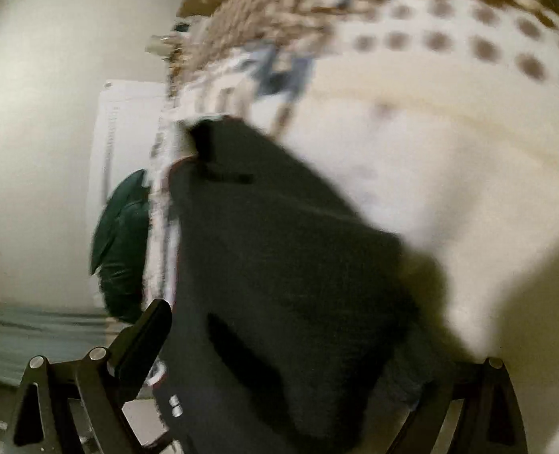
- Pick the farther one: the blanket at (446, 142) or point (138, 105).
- Point (138, 105).
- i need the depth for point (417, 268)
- Around 0.11 m.
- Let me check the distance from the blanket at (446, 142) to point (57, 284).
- Around 2.33 m.
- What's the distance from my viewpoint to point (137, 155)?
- Around 1.39 m.
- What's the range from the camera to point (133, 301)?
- Around 1.34 m.
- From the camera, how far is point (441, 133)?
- Around 0.09 m.
